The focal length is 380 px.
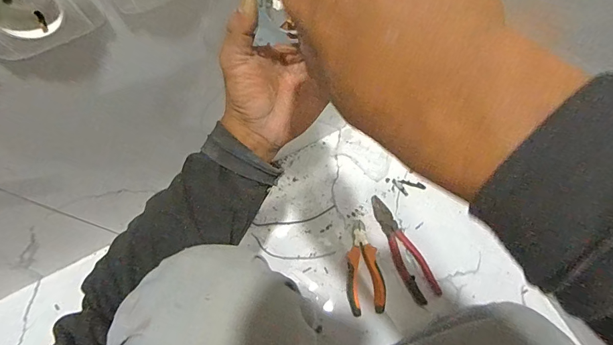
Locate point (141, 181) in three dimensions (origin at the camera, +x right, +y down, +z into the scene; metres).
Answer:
(-0.230, 0.012, 0.527)

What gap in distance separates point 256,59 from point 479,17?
0.220 m

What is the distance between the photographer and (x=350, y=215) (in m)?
0.689

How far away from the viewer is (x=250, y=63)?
320 millimetres

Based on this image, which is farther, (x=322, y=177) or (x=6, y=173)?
(x=322, y=177)

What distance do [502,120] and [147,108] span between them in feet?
1.292

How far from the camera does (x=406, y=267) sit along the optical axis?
0.644 metres

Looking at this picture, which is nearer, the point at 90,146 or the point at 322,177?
the point at 90,146

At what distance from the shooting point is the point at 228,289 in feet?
0.769

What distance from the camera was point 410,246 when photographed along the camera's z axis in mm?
668

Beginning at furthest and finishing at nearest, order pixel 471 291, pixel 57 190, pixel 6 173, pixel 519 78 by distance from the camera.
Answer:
1. pixel 471 291
2. pixel 57 190
3. pixel 6 173
4. pixel 519 78

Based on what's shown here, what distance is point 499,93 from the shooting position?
121 millimetres

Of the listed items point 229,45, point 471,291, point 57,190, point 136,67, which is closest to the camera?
point 229,45

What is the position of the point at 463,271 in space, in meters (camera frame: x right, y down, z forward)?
(0.268, 0.170, 0.649)

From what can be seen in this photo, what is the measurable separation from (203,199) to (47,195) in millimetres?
259

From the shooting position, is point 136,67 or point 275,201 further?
point 275,201

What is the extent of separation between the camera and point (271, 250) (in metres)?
0.671

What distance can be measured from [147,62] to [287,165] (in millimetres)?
387

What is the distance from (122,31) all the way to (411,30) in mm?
265

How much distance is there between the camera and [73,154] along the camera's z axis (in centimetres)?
43.2

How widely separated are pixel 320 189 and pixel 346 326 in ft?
0.791

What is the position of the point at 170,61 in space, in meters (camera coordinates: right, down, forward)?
(-0.135, -0.111, 0.378)

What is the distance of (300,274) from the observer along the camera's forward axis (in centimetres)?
65.7
